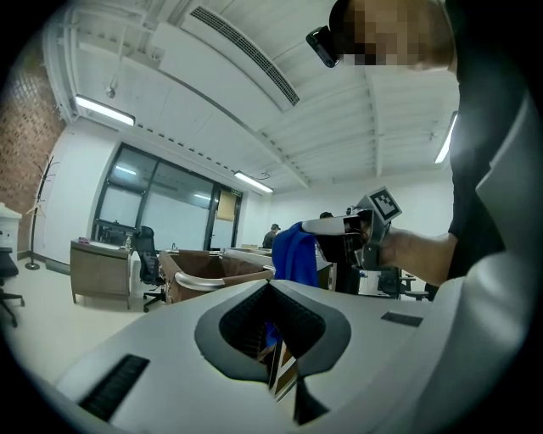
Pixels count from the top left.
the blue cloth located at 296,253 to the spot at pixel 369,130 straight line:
108 inches.
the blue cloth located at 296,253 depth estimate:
8 inches.
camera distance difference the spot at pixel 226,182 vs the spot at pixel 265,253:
119 inches.
